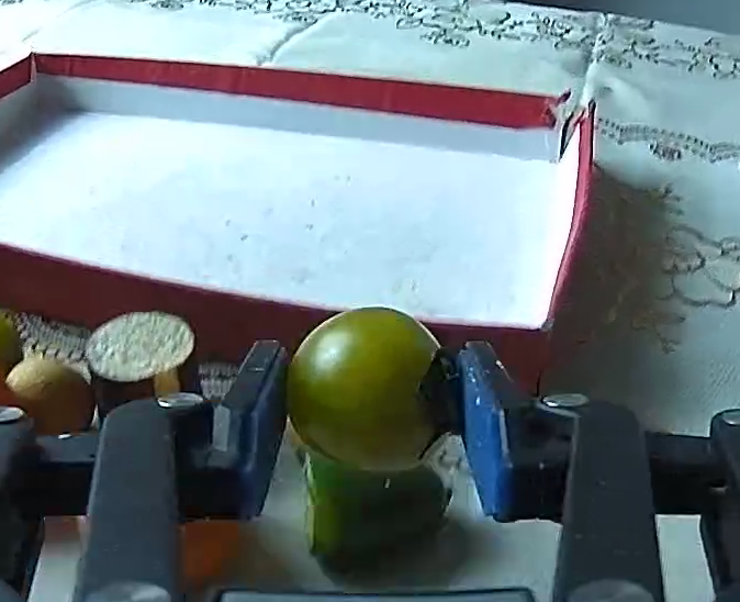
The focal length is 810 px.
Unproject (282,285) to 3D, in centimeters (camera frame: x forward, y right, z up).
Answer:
(32.1, -3.4, 0.6)

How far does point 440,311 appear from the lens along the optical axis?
306 mm

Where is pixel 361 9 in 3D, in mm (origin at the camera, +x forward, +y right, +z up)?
(633, -7, 233)

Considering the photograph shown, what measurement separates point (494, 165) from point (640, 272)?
104mm

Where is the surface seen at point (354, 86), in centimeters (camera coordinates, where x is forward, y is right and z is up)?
(41.5, -0.8, 11.0)

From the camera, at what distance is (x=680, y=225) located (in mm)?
361

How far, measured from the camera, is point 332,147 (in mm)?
415

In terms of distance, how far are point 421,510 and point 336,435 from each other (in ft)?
0.296

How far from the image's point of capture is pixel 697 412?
26.3cm

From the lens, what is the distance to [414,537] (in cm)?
22.0

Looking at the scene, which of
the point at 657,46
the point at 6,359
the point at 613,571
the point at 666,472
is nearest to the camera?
the point at 613,571

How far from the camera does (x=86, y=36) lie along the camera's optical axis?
22.29 inches

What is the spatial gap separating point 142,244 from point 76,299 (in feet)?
0.213

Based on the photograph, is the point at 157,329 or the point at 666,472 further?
the point at 157,329

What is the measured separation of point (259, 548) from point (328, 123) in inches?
10.19

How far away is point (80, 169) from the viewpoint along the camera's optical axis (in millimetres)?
392

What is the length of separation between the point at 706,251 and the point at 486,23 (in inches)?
13.37

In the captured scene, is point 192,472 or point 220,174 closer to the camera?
point 192,472

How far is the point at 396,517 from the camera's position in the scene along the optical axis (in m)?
0.210

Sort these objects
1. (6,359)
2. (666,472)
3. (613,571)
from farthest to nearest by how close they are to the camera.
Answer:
(6,359) → (666,472) → (613,571)

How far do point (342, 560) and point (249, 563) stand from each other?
0.081 feet

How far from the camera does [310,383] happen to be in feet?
0.435

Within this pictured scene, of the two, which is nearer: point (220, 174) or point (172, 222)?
point (172, 222)
